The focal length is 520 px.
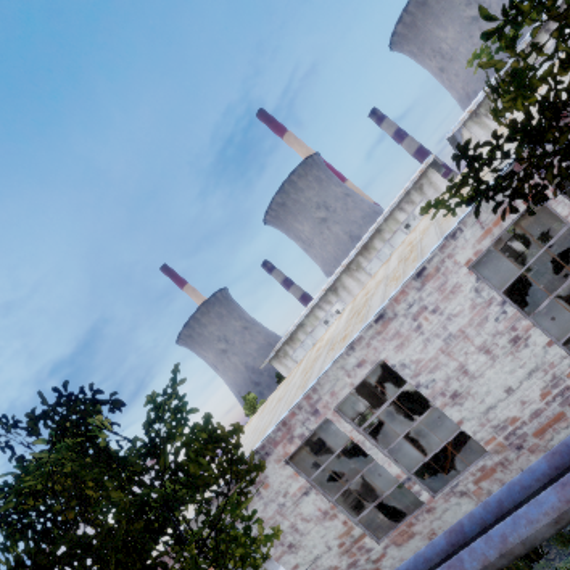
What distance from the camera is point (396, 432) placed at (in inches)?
893

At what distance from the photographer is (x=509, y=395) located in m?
10.5

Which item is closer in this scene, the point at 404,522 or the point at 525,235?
the point at 404,522

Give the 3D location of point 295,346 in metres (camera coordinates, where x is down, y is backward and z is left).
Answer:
(4.57, -35.86, -0.73)

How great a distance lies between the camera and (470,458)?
14.3 meters

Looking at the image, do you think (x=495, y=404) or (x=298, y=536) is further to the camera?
(x=298, y=536)

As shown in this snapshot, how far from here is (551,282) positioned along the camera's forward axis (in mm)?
18114

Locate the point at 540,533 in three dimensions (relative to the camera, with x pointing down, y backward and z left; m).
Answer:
(3.83, -7.35, -3.92)

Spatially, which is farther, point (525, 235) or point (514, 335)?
point (525, 235)

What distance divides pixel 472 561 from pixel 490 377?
12.9 feet

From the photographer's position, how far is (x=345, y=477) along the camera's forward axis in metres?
15.2

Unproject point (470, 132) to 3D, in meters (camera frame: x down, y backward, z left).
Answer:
(-8.10, -30.69, -10.36)

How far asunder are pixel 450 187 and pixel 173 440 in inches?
179

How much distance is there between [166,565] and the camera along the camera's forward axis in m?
5.93

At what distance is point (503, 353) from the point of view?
10392mm

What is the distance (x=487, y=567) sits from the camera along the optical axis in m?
7.68

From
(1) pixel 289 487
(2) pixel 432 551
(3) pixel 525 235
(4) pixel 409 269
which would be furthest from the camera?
(3) pixel 525 235

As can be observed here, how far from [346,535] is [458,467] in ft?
14.4

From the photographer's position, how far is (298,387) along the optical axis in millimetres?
13405

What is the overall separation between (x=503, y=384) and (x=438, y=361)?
1.37 m

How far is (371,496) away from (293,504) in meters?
3.65

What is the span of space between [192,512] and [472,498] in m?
7.91

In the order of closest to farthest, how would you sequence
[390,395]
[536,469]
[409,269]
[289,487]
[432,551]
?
1. [536,469]
2. [432,551]
3. [409,269]
4. [289,487]
5. [390,395]
